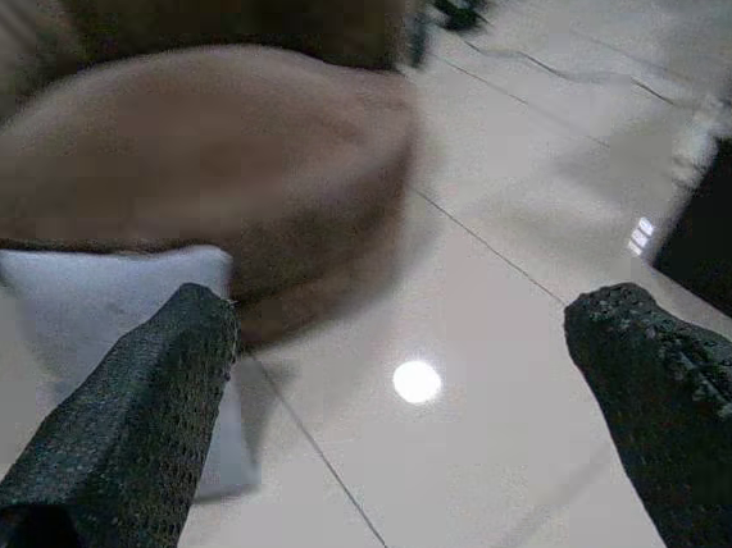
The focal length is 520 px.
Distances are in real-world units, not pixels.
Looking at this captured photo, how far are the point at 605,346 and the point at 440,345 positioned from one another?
0.852m

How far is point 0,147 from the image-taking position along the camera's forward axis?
2.501 ft

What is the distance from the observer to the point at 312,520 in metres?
0.731

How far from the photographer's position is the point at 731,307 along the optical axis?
97.0 cm

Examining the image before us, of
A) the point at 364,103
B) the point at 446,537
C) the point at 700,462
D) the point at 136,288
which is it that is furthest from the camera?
the point at 364,103

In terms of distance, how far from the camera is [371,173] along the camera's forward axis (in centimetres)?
78.9

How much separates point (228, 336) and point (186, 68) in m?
0.885

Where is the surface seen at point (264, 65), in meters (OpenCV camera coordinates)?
(-0.172, -0.353, 0.887)

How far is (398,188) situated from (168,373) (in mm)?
805

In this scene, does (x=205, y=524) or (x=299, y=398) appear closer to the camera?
(x=205, y=524)

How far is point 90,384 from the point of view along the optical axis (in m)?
0.069

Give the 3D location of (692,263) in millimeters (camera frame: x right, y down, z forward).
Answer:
(620, -21, 995)

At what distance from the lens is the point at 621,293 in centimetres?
10.0

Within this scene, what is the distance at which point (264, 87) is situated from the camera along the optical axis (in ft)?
2.703

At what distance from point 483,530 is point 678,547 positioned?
72.7cm

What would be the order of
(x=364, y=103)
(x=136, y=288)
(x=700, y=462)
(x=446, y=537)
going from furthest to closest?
1. (x=364, y=103)
2. (x=446, y=537)
3. (x=136, y=288)
4. (x=700, y=462)

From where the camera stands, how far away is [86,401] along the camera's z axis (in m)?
0.065

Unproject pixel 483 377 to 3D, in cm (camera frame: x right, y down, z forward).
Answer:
(19.9, 17.4, 88.6)

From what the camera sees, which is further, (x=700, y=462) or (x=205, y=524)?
(x=205, y=524)

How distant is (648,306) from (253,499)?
0.762 m

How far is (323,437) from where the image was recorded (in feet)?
2.674

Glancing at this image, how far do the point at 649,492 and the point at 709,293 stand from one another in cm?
109.3

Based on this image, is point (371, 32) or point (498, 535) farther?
point (371, 32)
